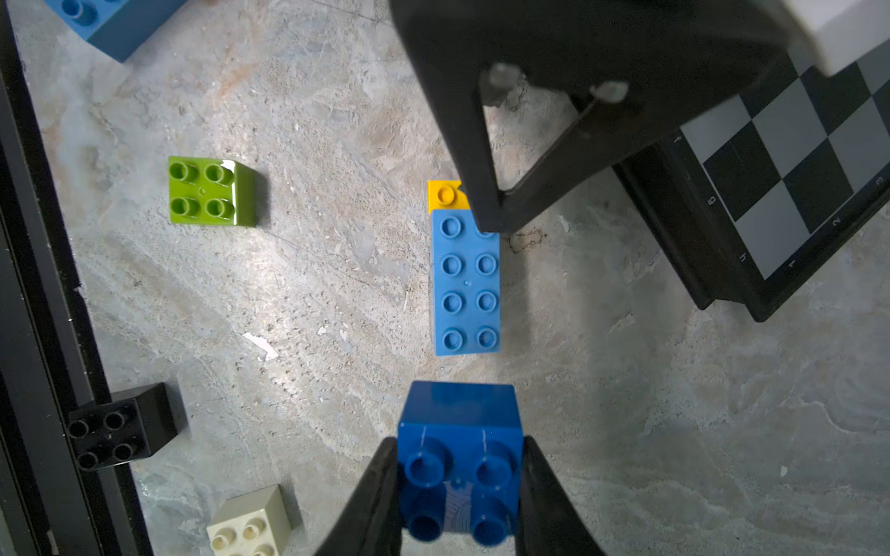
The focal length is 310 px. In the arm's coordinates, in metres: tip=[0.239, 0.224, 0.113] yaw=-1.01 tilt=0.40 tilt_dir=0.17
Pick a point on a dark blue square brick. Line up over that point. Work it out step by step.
Dark blue square brick: pixel (459, 463)
Going straight down, the gripper lands at: (455, 452)
Gap right in the picture ≈ -0.003 m
Gap up in the picture ≈ 0.009 m, after correcting for the viewing angle (in raw pixels, the point is below the landing spot)
Picture right, in the arm's axes = (cos(yaw), sin(yaw)) = (cos(-1.01), sin(-1.01)) = (0.532, -0.847)
Picture up, in the arm's axes = (-sin(yaw), cos(yaw)) = (0.847, 0.532)
Move = gap right · picture right + gap up · picture up = -0.003 · (0.532, -0.847) + 0.009 · (0.847, 0.532) = (0.006, 0.007) m
Target = tip + move = (0.239, 0.224) + (0.006, 0.007) = (0.245, 0.231) m
Length of the move = √(0.006² + 0.007²) = 0.009 m
Already lined up (within 0.02 m)? 0.009 < 0.02, so yes
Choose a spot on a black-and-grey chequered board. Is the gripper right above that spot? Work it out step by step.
Black-and-grey chequered board: pixel (795, 168)
Going straight down, the gripper lands at: (455, 452)
Gap right in the picture ≈ 0.220 m
Gap up in the picture ≈ 0.104 m
Picture right, in the arm's axes = (cos(yaw), sin(yaw)) = (cos(-1.01), sin(-1.01)) = (0.532, -0.847)
Picture up, in the arm's axes = (-sin(yaw), cos(yaw)) = (0.847, 0.532)
Move = gap right · picture right + gap up · picture up = 0.220 · (0.532, -0.847) + 0.104 · (0.847, 0.532) = (0.205, -0.131) m
Target = tip + move = (0.239, 0.224) + (0.205, -0.131) = (0.444, 0.093) m
Length of the move = √(0.205² + (-0.131)²) = 0.243 m
Lined up (within 0.02 m)? 0.243 ≥ 0.02, so no
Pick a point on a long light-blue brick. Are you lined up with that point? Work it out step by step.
Long light-blue brick: pixel (465, 284)
Going straight down, the gripper lands at: (455, 452)
Gap right in the picture ≈ 0.012 m
Gap up in the picture ≈ 0.042 m
Picture right, in the arm's axes = (cos(yaw), sin(yaw)) = (cos(-1.01), sin(-1.01)) = (0.532, -0.847)
Picture up, in the arm's axes = (-sin(yaw), cos(yaw)) = (0.847, 0.532)
Move = gap right · picture right + gap up · picture up = 0.012 · (0.532, -0.847) + 0.042 · (0.847, 0.532) = (0.042, 0.012) m
Target = tip + move = (0.239, 0.224) + (0.042, 0.012) = (0.281, 0.236) m
Length of the move = √(0.042² + 0.012²) = 0.044 m
Lined up (within 0.02 m)? 0.044 ≥ 0.02, so no
